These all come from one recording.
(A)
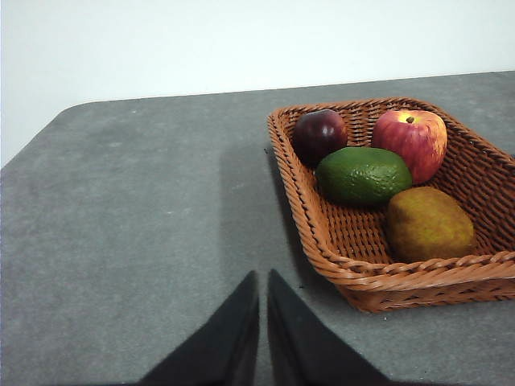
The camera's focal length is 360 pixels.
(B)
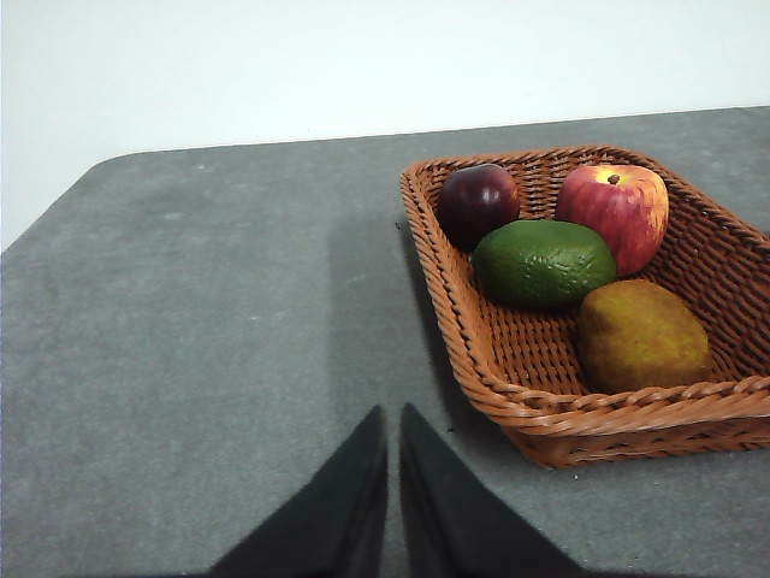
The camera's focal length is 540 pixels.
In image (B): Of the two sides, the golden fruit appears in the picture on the right.
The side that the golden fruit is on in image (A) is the right.
